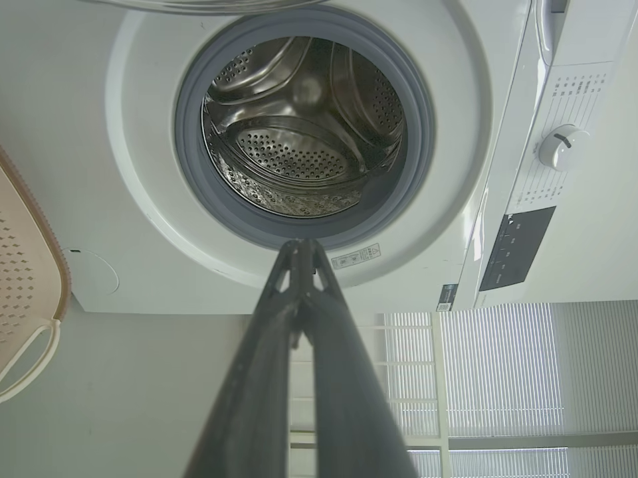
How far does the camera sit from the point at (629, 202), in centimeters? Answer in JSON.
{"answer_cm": 51.4}
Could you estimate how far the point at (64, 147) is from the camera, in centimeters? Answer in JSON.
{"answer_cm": 42.9}
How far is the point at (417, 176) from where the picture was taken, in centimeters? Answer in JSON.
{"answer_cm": 45.6}
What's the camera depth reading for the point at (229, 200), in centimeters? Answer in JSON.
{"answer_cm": 51.6}
